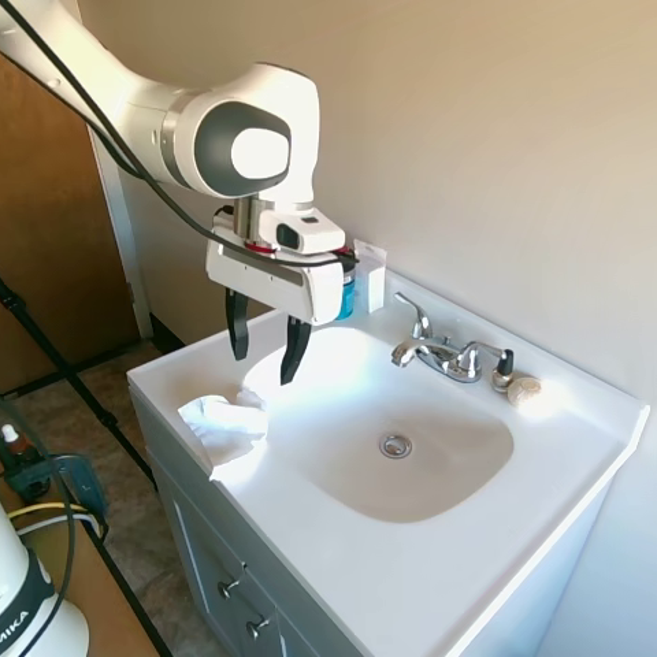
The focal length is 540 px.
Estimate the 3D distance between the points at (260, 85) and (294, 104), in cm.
3.9
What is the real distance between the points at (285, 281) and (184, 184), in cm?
14.9
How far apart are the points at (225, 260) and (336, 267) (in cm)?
15.9
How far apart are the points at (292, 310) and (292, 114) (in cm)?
20.5
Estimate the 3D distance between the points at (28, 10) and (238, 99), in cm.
18.2
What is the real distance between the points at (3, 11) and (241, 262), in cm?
34.6
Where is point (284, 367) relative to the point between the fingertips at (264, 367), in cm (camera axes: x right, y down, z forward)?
3.1, -0.3, -4.0
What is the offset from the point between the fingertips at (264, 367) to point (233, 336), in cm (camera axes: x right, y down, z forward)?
-4.2, -4.0, 0.7
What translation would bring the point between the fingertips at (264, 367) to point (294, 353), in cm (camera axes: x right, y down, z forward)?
4.5, -2.0, -4.7
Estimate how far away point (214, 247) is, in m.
0.670
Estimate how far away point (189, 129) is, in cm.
47.3
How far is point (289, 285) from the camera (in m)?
0.604
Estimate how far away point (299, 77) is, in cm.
54.2
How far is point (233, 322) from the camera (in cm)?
69.2
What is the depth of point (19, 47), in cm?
39.7
